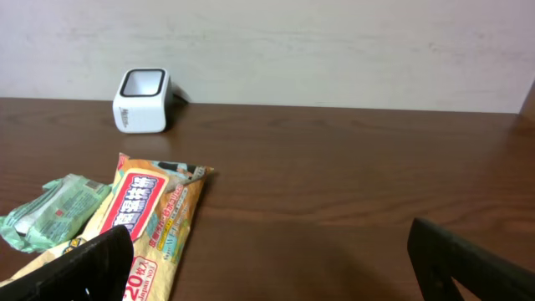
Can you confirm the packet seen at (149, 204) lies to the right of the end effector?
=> No
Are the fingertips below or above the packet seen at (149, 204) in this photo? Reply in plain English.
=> In the photo, the fingertips are below the packet seen at (149, 204).
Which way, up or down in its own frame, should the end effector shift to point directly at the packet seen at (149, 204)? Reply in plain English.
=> It's down in the gripper's frame.
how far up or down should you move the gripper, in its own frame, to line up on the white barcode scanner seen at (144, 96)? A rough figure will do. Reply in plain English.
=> Shift 4cm down.
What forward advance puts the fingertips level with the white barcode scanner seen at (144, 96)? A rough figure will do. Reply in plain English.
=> Around 39cm forward.
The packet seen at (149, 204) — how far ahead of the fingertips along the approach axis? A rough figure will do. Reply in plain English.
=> 15cm along the approach axis.
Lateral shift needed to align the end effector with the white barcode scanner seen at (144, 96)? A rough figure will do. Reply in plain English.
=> Approximately 21cm left.
